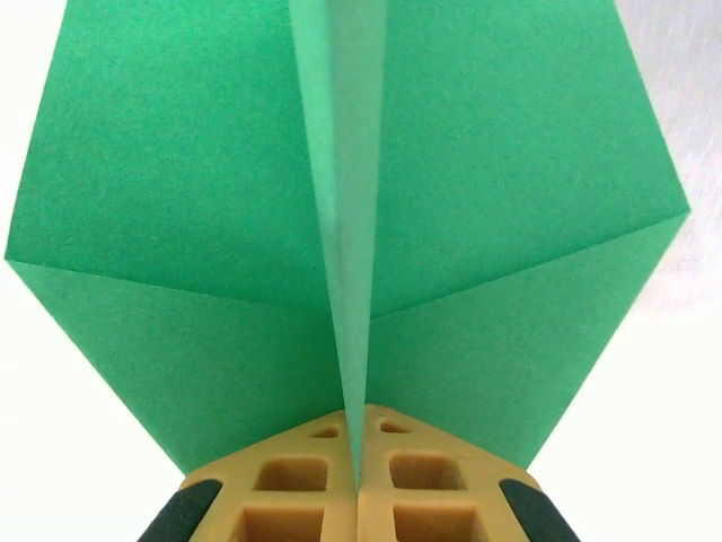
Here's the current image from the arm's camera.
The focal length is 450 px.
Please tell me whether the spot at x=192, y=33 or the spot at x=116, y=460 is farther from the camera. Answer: the spot at x=116, y=460
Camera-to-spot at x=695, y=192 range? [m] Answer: 0.116 meters
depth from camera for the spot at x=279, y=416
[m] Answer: 0.087 meters
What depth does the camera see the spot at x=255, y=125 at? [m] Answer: 0.080 meters
